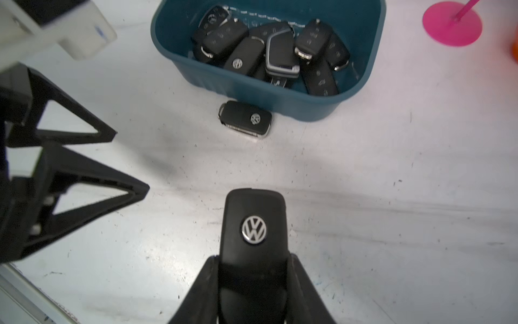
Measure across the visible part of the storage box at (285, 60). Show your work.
Physical size ~ 21.1 cm
Edge pixels: (172, 60), (374, 60)
Size in the image = 374 - 172 = 202 px
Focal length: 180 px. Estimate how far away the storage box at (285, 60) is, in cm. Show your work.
Distance = focal length * physical size / size in the image = 180 * 21.1 / 202 = 18.8 cm
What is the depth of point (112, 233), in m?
0.22
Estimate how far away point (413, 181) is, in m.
0.21
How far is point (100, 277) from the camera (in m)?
0.20
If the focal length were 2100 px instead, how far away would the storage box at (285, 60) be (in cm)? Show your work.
Distance = focal length * physical size / size in the image = 2100 * 21.1 / 202 = 219.4 cm
